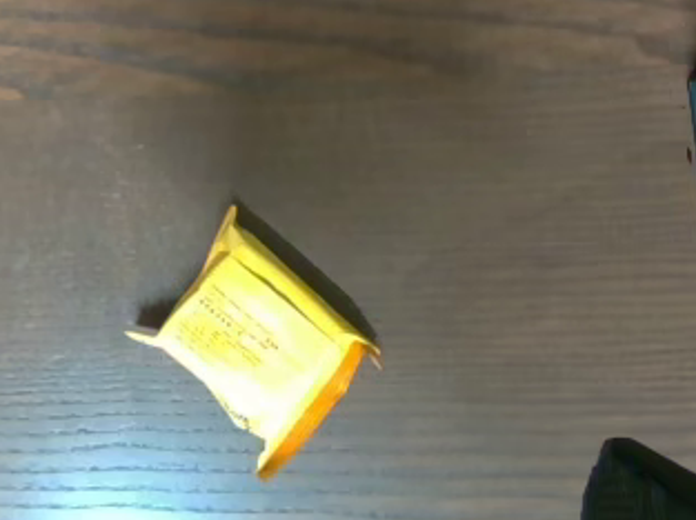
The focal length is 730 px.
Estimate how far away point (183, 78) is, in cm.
28.0
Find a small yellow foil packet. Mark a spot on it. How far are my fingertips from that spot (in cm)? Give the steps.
Where the fingertips would meet: at (240, 472), depth: about 9.5 cm
Small yellow foil packet: at (254, 334), depth: about 24.3 cm
Ahead = object depth - fingertip depth = 24.3 - 9.5 = 14.8 cm
Right of the fingertips: about 0.3 cm
Down from the fingertips: about 0.6 cm
Total distance = sqrt(ahead^2 + right^2 + down^2) = sqrt(14.8^2 + 0.3^2 + 0.6^2) = 14.8 cm
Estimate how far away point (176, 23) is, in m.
0.282
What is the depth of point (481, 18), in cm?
28.2
